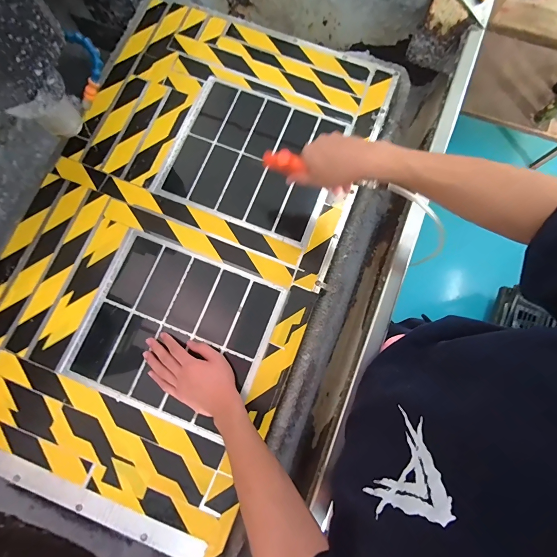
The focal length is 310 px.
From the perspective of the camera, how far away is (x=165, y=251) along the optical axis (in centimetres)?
59.3

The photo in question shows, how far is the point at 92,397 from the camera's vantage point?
0.54 metres

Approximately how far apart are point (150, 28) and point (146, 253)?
515 millimetres

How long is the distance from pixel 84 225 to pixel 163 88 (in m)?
0.33

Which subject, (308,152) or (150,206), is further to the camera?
(150,206)

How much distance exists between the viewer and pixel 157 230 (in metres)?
0.60

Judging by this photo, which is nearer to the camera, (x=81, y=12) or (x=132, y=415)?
(x=132, y=415)

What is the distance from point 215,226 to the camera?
1.987 ft

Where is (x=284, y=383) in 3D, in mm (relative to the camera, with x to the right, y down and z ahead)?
(12, 187, 556)

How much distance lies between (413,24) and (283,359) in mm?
884

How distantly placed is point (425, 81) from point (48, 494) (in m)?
1.31

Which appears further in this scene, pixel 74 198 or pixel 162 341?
pixel 74 198

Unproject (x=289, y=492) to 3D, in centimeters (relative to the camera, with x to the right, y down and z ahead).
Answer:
(1.3, 26.2, 38.1)

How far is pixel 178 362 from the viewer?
0.53 meters

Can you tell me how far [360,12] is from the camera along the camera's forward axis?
811mm

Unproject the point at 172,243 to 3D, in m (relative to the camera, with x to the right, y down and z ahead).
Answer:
(-0.203, -0.067, 0.597)

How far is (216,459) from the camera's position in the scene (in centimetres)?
53.4

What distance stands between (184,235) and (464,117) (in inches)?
63.07

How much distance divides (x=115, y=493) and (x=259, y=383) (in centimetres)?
29.8

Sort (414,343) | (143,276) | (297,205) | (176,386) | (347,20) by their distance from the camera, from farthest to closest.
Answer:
(347,20) → (297,205) → (143,276) → (176,386) → (414,343)

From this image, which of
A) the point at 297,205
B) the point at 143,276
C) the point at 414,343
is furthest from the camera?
the point at 297,205

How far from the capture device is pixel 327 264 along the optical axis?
59.8 centimetres

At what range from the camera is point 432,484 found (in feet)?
0.80
